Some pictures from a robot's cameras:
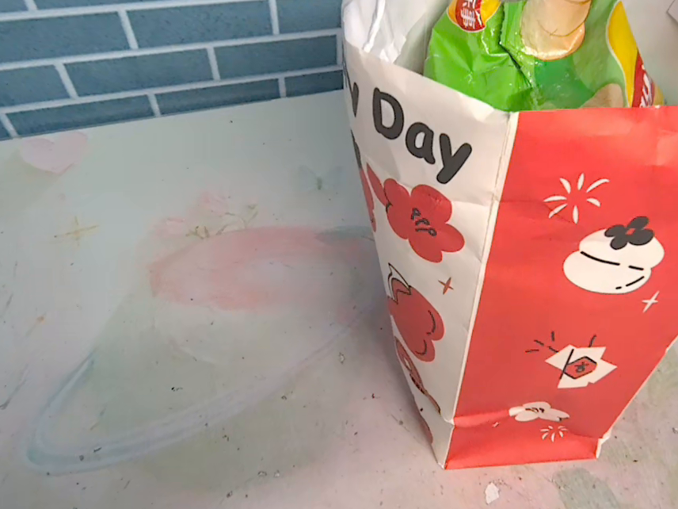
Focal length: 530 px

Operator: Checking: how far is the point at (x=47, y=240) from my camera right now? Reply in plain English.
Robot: The camera sees the point at (x=47, y=240) at a depth of 46.8 cm.
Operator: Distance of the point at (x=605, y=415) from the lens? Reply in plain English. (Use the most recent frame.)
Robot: The z-distance from the camera to the point at (x=605, y=415) is 28.5 cm.
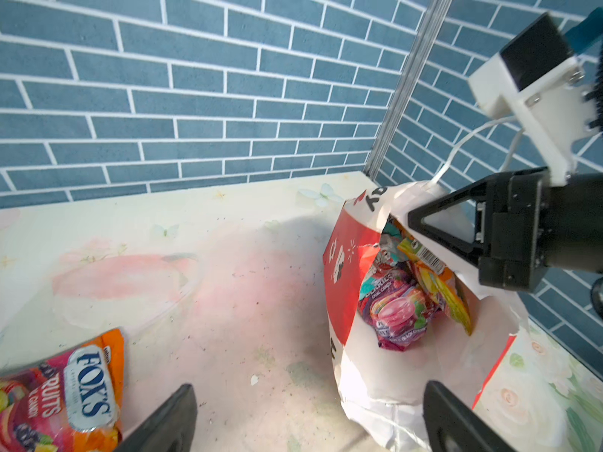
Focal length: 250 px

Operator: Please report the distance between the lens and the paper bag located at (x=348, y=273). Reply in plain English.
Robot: The distance between the lens and the paper bag located at (x=348, y=273) is 24.1 cm.
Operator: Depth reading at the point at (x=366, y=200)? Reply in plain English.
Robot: From the viewpoint of this photo, the point at (x=366, y=200) is 24.0 cm away.
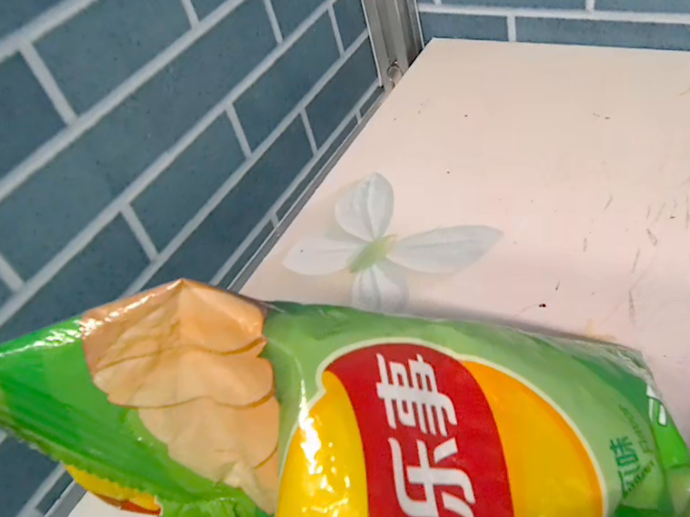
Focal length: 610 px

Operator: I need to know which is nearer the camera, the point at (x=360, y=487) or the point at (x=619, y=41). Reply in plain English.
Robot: Depth-wise, of the point at (x=360, y=487) and the point at (x=619, y=41), the nearer is the point at (x=360, y=487).
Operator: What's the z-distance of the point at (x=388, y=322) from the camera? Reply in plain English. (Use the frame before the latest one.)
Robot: The point at (x=388, y=322) appears at a camera distance of 32.3 cm.
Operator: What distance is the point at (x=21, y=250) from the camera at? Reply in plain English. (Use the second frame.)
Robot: The distance from the camera to the point at (x=21, y=250) comes out to 36.3 cm.
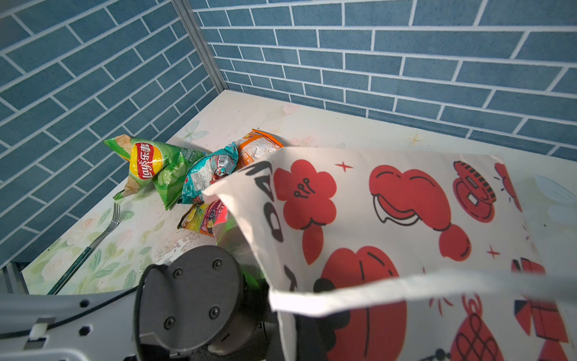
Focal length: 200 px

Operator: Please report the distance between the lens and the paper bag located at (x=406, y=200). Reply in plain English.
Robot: The distance from the camera to the paper bag located at (x=406, y=200) is 15.3 cm.
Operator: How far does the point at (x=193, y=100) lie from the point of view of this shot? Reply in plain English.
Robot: The point at (x=193, y=100) has a depth from the camera of 72.7 cm.
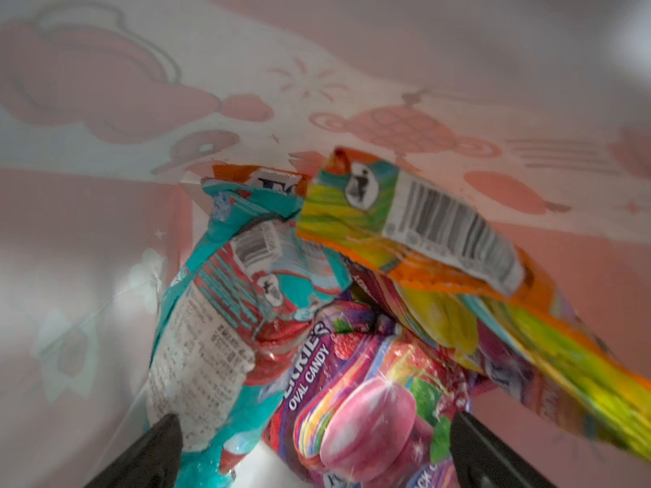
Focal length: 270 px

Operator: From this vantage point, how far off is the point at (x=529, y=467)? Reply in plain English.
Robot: The depth of the point at (x=529, y=467) is 6.5 cm.
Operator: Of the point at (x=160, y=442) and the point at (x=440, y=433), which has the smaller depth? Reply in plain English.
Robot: Between the point at (x=160, y=442) and the point at (x=440, y=433), the one closer to the camera is the point at (x=160, y=442).
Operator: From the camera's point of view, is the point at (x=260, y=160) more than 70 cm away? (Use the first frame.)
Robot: No.
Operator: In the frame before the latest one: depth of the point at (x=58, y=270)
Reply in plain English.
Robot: The distance from the camera to the point at (x=58, y=270) comes out to 44.6 cm.
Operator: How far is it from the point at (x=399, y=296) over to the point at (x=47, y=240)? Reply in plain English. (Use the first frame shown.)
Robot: Straight-line distance, the point at (x=399, y=296) to the point at (x=47, y=240): 33.8 cm.
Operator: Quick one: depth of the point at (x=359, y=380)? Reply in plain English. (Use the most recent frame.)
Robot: From where the picture was taken, the point at (x=359, y=380) is about 13.3 cm away.
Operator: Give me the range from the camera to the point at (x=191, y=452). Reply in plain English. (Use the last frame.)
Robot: Looking through the camera, the point at (x=191, y=452) is about 10.3 cm away.
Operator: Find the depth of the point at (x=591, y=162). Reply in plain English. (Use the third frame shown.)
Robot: The z-distance from the camera to the point at (x=591, y=162) is 33.7 cm.
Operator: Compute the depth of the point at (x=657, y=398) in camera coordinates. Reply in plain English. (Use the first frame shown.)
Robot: The photo places the point at (x=657, y=398) at a depth of 37.2 cm.
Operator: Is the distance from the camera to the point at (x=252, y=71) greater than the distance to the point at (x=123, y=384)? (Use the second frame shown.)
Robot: Yes.
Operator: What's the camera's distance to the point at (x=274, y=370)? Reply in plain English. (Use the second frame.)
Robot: The depth of the point at (x=274, y=370) is 31.8 cm.
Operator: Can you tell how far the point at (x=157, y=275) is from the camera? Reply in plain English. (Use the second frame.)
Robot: The estimated depth of the point at (x=157, y=275) from the camera is 38.0 cm.
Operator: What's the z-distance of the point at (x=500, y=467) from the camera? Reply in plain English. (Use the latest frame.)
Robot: Seen from the camera, the point at (x=500, y=467) lies at a depth of 6.6 cm.
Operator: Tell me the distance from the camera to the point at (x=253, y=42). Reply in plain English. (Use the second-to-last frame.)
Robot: The point at (x=253, y=42) is at a depth of 56.5 cm.
